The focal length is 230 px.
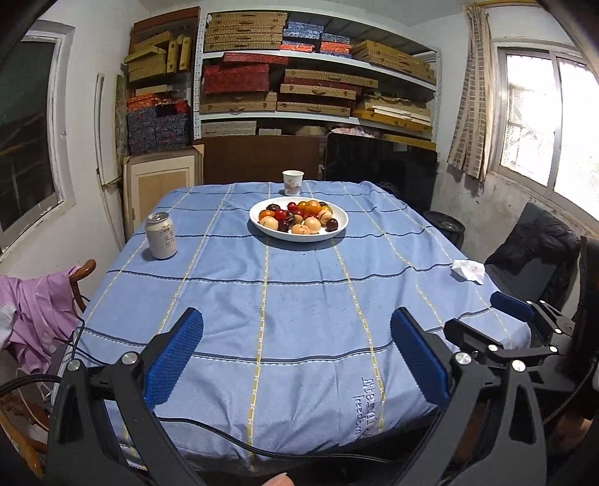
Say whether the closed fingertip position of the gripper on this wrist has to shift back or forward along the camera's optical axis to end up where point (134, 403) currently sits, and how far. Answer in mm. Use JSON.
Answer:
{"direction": "back", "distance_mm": 89}

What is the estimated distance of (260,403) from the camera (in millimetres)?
216

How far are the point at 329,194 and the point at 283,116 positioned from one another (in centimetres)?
93.1

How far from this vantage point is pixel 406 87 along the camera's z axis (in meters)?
1.520

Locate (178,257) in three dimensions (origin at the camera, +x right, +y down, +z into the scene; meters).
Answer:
(-0.260, 0.023, 0.461)

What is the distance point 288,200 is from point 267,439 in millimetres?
629

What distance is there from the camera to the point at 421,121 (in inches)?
58.51

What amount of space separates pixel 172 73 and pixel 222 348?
1875 millimetres

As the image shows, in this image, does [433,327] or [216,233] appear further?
[216,233]

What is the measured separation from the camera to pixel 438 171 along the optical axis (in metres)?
1.698

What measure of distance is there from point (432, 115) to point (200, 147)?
1.959 m

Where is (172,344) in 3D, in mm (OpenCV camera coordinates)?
(-50, 40, 78)

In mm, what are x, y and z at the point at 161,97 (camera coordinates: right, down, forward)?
(-1092, -1214, 1334)

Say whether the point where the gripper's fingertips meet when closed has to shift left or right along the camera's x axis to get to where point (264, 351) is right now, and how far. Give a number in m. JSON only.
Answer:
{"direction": "left", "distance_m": 0.043}

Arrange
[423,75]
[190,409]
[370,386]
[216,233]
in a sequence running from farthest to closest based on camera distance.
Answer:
[423,75], [216,233], [370,386], [190,409]

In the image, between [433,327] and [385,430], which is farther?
[433,327]

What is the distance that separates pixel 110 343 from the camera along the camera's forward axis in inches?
9.63

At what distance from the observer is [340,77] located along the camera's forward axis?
1361mm

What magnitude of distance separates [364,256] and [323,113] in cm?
135.4

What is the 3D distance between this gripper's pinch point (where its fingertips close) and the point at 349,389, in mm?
185

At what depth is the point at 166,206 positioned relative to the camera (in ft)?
2.206

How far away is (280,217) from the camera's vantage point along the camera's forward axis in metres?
0.554

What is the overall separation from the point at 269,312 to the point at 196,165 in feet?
4.606

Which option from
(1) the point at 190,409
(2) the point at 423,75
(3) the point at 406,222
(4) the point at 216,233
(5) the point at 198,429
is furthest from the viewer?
(2) the point at 423,75

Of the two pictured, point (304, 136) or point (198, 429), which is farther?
point (304, 136)

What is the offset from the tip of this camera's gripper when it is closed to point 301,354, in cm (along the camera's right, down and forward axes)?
(0.8, 11.0, 15.5)

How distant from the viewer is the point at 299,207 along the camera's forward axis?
646mm
